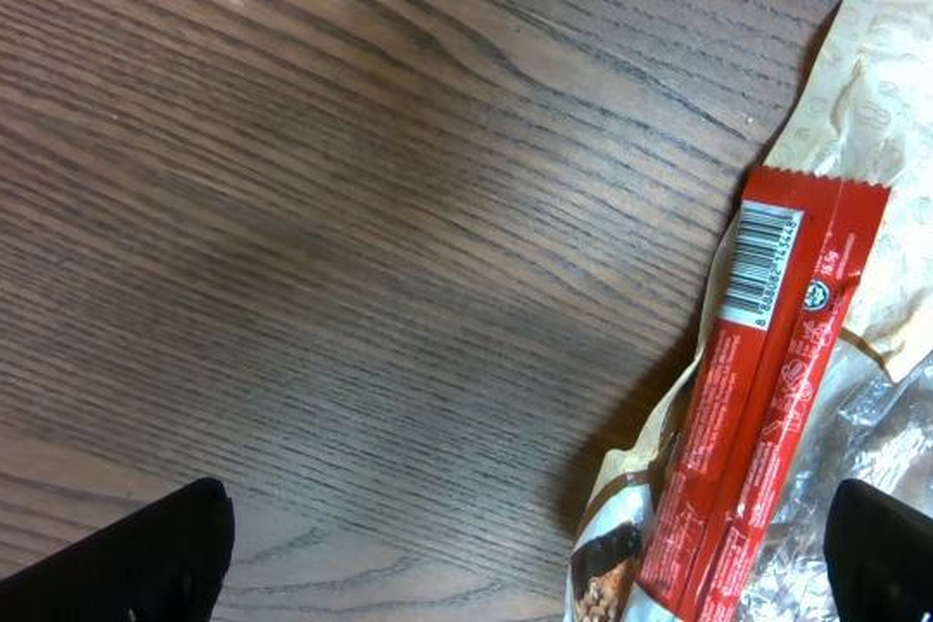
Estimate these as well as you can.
Q: Pushing the red bar wrapper rightward: does that bring it nearer the image centre?
1) no 2) yes
A: 1
Q: In a horizontally flipped print of this photo, which half, left or right, should you tell a friend to check for the red bar wrapper?
1) left 2) right
A: 1
